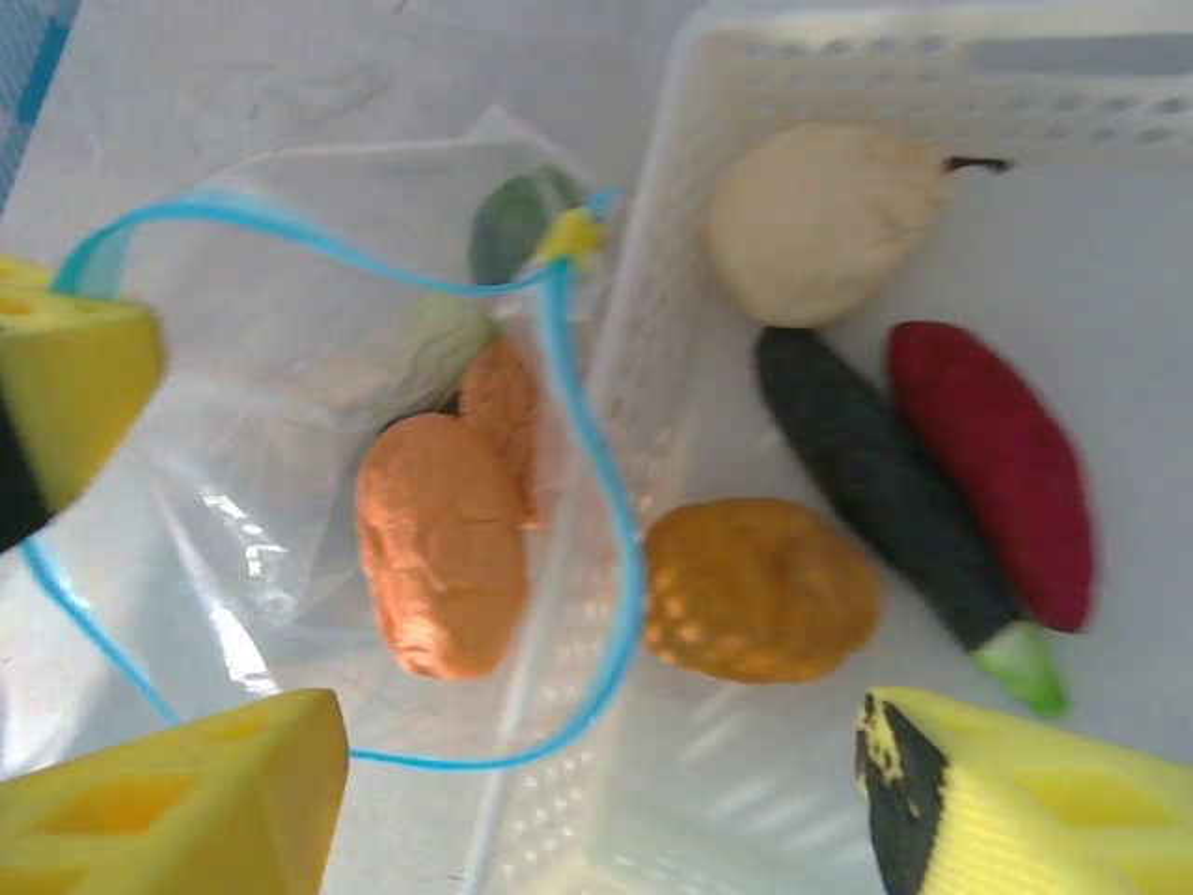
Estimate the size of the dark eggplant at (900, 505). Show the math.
True span ≈ 16.4 cm
Endpoints: (762, 330), (1061, 708)
Apparent span = √((1061 - 762)² + (708 - 330)²) = 482 px
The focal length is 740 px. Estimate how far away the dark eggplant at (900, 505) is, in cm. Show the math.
Distance from the camera = focal length × true span / apparent span = 740 × 16.4 / 482 = 25.2 cm
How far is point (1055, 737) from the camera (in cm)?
7.4
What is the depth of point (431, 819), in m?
0.323
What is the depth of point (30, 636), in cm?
44.1
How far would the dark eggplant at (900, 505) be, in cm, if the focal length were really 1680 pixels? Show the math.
Distance from the camera = focal length × true span / apparent span = 1680 × 16.4 / 482 = 57.2 cm
